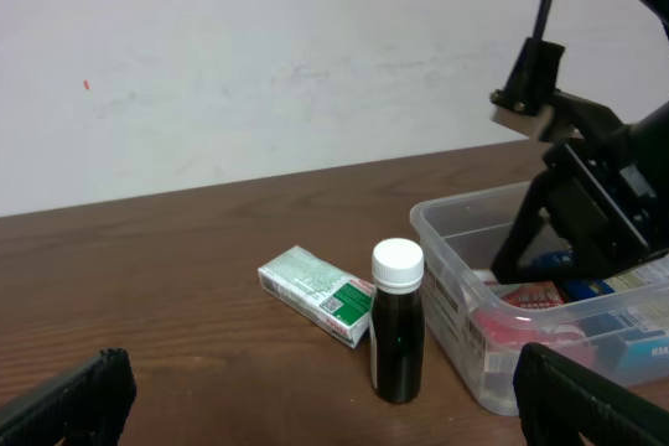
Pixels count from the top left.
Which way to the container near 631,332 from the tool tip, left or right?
Right.
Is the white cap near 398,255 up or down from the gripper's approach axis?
Down.
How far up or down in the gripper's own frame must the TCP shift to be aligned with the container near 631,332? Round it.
Down: 9 cm.
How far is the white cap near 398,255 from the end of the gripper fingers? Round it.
Roughly 14 cm.
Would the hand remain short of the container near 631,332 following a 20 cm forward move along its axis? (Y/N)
N.
